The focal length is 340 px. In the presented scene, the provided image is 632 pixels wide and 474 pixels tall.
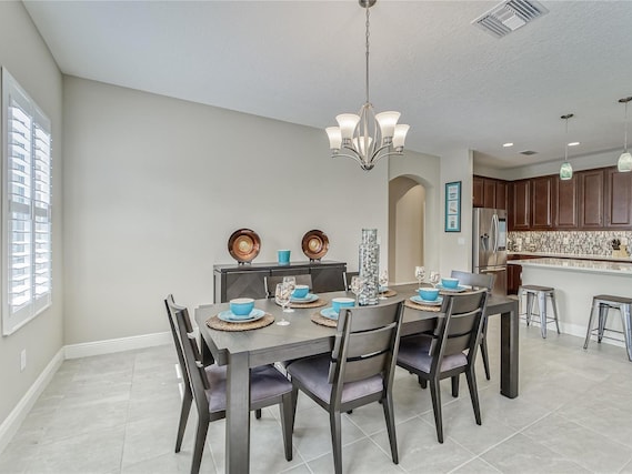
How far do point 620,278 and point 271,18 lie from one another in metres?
4.54

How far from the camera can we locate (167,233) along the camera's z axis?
3.87 meters

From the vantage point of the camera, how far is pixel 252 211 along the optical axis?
172 inches

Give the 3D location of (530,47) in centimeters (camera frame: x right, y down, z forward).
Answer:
(170, -151, 260)

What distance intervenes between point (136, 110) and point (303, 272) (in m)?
2.58

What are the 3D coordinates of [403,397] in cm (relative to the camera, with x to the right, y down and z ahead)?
(70, 127, 263)

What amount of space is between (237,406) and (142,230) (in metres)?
2.79

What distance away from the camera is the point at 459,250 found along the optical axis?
6023 mm

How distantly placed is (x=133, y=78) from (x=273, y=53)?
154 centimetres

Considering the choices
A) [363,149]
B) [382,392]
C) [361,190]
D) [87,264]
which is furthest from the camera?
[361,190]

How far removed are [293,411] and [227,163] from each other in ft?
9.96

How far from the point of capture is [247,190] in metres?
4.33

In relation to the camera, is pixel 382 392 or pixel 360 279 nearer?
pixel 382 392

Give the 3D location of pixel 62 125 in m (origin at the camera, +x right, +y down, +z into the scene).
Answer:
(-2.46, -1.08, 3.35)

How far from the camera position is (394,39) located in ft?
8.44

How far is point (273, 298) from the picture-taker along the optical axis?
2862 mm

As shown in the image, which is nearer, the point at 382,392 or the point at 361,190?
the point at 382,392

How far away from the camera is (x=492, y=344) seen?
376cm

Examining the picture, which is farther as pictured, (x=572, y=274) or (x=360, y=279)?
(x=572, y=274)

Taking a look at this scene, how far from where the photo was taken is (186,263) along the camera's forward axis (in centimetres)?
398

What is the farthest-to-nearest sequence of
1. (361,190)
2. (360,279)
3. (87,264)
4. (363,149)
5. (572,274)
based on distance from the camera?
(361,190) → (572,274) → (87,264) → (363,149) → (360,279)

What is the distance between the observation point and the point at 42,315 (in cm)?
284

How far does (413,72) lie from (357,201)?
2.37 meters
